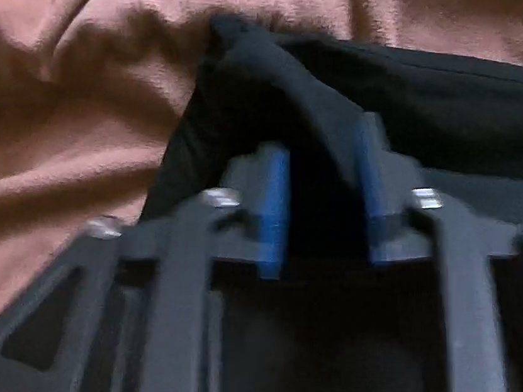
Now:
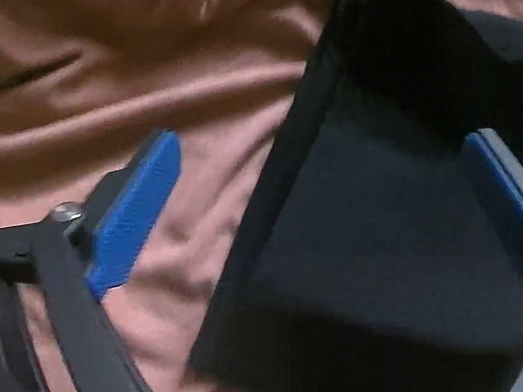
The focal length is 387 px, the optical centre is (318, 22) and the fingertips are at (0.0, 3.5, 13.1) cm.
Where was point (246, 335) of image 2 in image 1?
out of view
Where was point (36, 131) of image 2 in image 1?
out of view
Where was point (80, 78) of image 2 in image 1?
out of view
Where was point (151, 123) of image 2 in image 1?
[5, 210]
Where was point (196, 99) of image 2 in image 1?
[40, 188]
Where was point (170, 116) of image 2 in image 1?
[20, 204]
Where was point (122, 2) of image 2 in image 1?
out of view
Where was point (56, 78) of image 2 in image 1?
out of view
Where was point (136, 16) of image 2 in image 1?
out of view
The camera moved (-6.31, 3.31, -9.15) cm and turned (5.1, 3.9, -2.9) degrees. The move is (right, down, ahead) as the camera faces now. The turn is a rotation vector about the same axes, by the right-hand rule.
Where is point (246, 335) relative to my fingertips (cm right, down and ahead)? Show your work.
Same point in image 1: out of view, so can't triangulate
Depth by eye ≈ 12.9 cm
Right of the camera ≈ -3.2 cm
Down from the camera ≈ 14.1 cm
From the fingertips = (right, down, depth) - fingertips = (-3.2, 14.1, 12.9) - (0.0, 3.5, 13.1) = (-3.2, 10.6, -0.2) cm
Would the fingertips close on that exact spot? no
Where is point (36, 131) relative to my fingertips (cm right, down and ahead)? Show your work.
Same point in image 1: out of view, so can't triangulate
Depth by eye ≈ 17.2 cm
Right of the camera ≈ -16.2 cm
Down from the camera ≈ 6.2 cm
From the fingertips = (right, down, depth) - fingertips = (-16.2, 6.2, 17.2) - (0.0, 3.5, 13.1) = (-16.2, 2.7, 4.1) cm
Would the fingertips close on that exact spot? no
